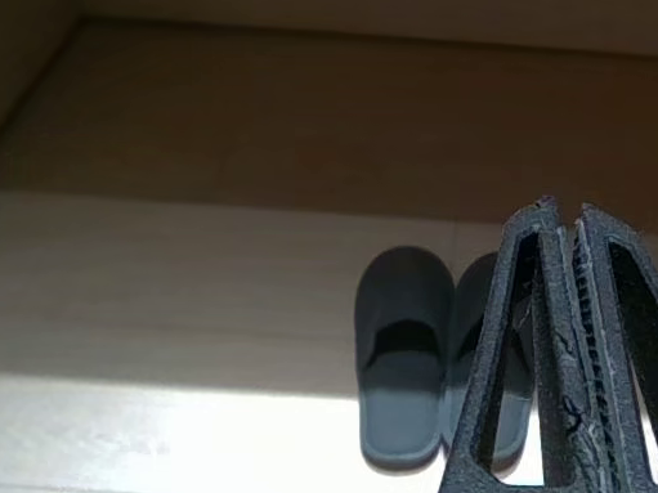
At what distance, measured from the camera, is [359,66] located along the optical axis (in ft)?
4.11

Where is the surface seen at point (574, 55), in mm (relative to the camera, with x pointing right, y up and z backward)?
(377, 295, -1234)

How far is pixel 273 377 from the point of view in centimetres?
89.2

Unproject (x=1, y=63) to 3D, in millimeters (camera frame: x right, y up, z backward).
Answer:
(-419, 240, -1200)

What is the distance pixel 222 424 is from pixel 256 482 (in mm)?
76

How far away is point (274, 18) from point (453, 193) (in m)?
0.46

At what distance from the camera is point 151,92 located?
49.13 inches

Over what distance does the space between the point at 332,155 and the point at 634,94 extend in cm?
45.0

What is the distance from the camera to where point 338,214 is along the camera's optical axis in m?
1.05

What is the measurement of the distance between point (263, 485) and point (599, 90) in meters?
0.74

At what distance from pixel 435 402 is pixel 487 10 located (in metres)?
0.66

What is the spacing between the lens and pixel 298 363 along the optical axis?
901 mm

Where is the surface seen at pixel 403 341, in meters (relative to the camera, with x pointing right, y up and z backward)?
(0.080, -0.101, -0.879)

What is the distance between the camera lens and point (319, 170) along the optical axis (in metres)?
1.10

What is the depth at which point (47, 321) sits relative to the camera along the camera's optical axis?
0.98 meters

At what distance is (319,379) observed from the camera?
88.2 centimetres

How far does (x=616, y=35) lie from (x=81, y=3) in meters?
0.82

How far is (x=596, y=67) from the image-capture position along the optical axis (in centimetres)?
121.0
